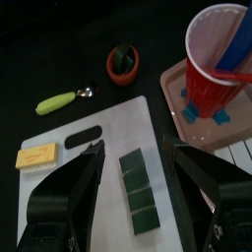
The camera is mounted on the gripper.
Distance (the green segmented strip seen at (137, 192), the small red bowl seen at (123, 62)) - 7.4 inches
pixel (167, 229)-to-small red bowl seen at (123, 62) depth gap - 2.8 inches
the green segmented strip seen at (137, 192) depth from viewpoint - 8.8 inches
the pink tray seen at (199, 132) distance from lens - 10.6 inches
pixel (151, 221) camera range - 8.3 inches
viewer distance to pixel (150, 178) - 10.3 inches
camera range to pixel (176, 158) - 4.6 inches
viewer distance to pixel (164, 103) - 11.7 inches
